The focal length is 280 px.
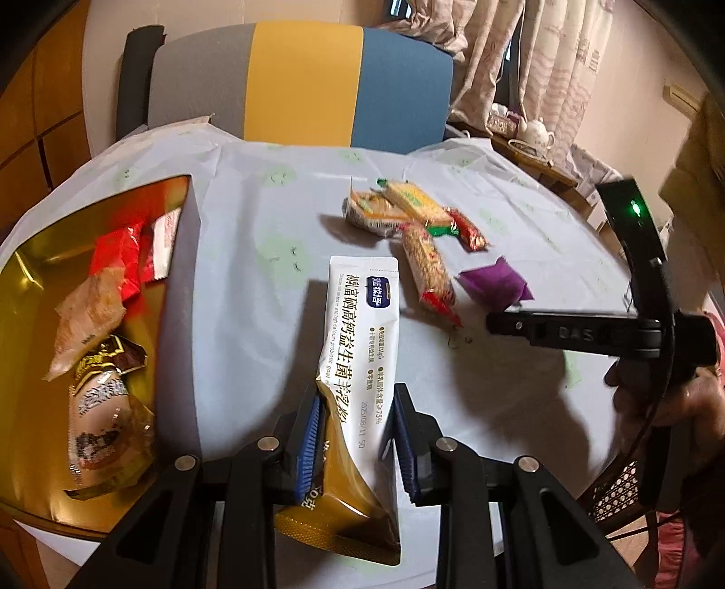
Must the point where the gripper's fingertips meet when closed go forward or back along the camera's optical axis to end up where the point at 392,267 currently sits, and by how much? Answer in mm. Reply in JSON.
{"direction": "forward", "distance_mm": 23}

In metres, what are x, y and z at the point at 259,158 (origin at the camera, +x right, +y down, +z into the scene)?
(-0.141, -0.231, 0.343)

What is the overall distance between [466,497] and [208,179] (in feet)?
1.277

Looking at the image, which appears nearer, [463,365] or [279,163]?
[463,365]

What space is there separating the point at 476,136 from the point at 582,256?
0.847 metres

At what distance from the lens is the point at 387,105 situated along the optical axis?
30.54 inches

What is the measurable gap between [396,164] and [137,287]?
1.355ft

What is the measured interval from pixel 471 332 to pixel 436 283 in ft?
0.162

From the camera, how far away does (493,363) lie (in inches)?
7.53

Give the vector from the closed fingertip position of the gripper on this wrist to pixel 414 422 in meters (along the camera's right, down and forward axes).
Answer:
(0.020, 0.002, -0.041)

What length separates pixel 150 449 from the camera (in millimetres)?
99

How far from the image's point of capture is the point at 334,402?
107 mm

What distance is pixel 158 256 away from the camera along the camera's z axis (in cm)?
17.9

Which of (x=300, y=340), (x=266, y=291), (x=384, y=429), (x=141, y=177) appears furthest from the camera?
(x=141, y=177)

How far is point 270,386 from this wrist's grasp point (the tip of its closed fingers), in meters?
0.054

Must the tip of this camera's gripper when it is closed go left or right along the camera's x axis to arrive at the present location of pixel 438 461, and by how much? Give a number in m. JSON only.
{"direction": "right", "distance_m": 0.024}

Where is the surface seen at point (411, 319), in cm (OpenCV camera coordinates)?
(4.1, 0.3, 20.3)

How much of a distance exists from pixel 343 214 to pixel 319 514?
265 mm

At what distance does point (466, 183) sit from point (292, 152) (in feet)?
1.005

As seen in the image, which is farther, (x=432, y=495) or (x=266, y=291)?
(x=266, y=291)

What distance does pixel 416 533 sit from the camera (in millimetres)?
112

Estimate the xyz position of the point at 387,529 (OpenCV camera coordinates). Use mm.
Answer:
(11, 73, 74)

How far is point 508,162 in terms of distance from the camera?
28.72 inches

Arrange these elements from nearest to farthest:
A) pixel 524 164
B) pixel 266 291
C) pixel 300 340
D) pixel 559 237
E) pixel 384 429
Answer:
pixel 384 429 < pixel 300 340 < pixel 266 291 < pixel 559 237 < pixel 524 164

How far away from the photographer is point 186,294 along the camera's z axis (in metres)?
0.160

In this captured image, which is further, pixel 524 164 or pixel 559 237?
pixel 524 164

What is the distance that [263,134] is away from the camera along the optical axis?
2.494ft
